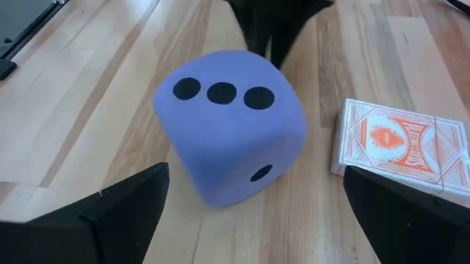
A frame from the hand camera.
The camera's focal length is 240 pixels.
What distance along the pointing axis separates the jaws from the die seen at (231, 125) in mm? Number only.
17

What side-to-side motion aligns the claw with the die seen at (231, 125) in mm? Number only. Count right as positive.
-12

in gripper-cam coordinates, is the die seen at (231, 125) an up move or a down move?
up

